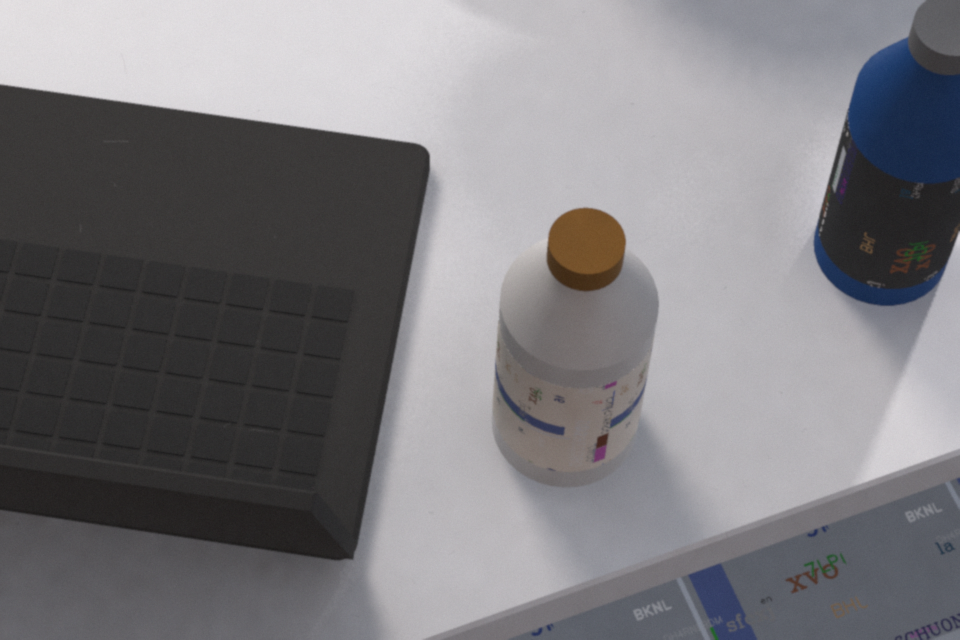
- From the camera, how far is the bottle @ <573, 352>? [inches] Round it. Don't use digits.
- Thirty-nine inches
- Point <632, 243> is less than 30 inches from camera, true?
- No
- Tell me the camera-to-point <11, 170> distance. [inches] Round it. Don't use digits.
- Forty-five inches
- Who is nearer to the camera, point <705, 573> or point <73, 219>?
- Point <73, 219>
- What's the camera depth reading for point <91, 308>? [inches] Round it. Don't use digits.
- Forty-three inches
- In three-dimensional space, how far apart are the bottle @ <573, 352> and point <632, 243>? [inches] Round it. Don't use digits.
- Seven inches
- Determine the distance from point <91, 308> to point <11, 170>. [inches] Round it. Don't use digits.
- Three inches
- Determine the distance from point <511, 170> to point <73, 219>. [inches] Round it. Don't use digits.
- Eight inches
